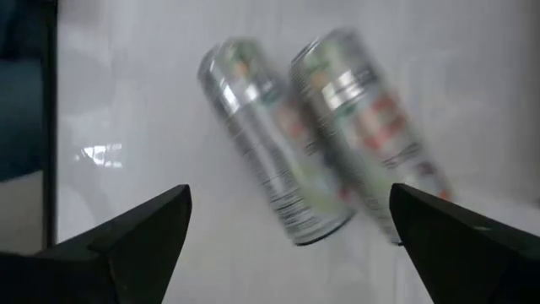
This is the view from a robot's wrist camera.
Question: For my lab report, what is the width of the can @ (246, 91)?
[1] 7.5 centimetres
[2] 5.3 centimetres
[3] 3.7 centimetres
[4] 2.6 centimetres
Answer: 2

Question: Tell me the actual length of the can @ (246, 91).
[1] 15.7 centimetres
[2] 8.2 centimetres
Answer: 1

